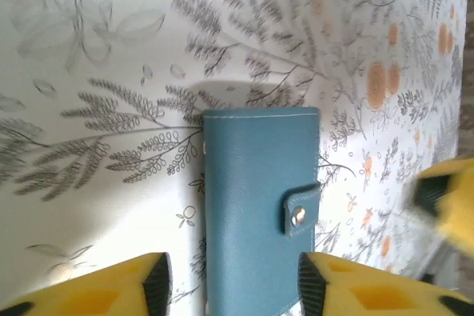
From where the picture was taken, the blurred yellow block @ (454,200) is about 0.132 m away.
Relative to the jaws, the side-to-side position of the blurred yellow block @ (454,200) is 0.094 m to the right.
